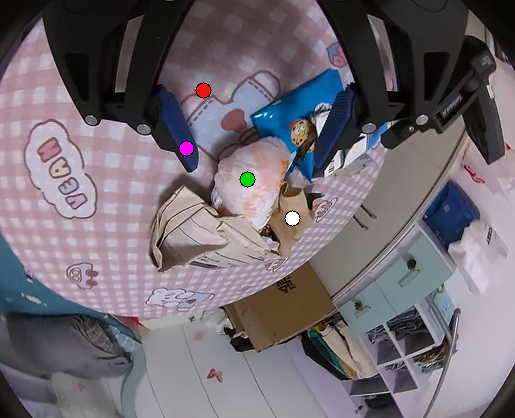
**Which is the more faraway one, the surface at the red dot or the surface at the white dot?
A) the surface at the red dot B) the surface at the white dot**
B

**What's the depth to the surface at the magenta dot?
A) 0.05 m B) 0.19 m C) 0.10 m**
C

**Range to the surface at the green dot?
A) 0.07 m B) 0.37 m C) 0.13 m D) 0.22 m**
C

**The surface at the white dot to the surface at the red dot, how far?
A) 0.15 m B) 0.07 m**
A

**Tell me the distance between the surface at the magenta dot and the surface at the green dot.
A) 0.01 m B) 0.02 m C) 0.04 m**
C

